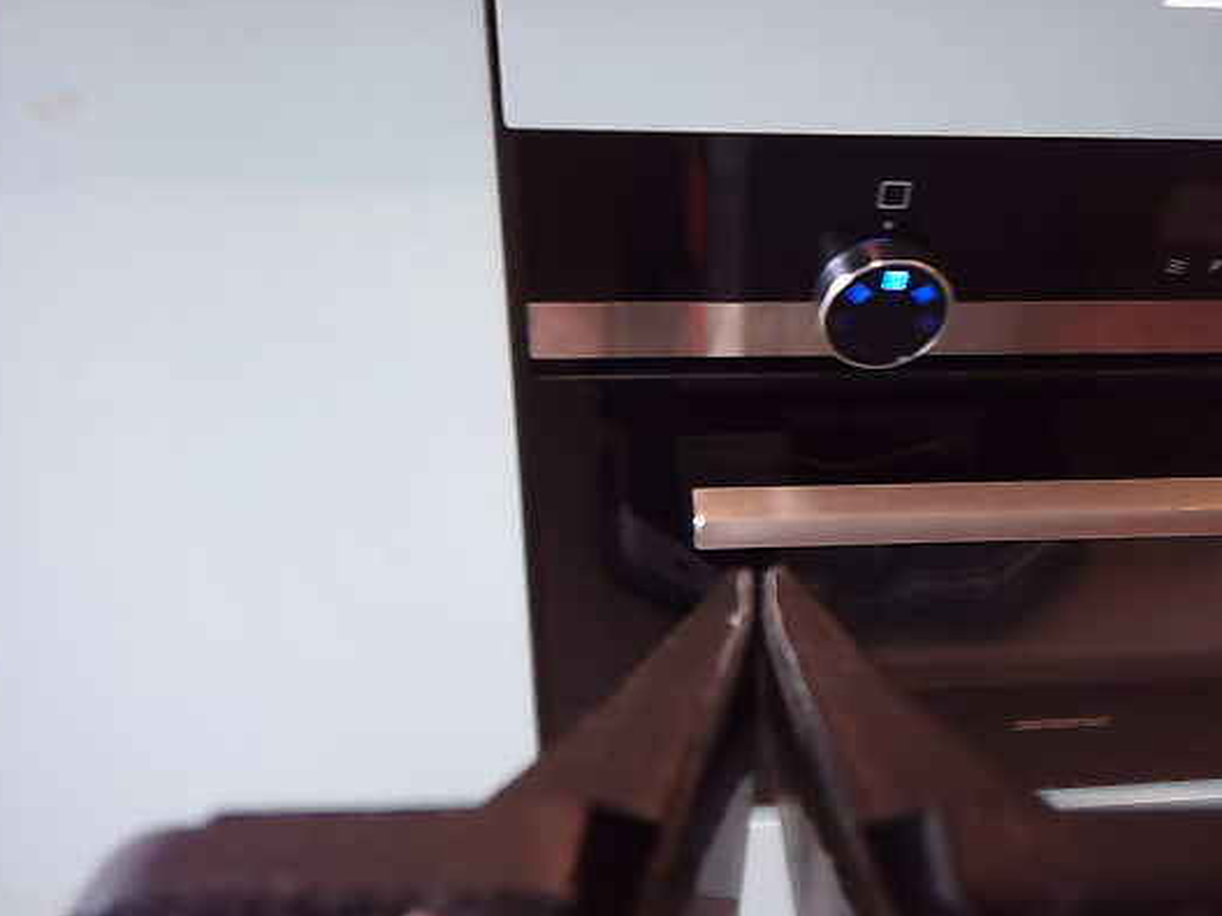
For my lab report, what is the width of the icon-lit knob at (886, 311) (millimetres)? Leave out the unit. 44
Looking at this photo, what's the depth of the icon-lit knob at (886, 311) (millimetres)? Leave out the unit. 355
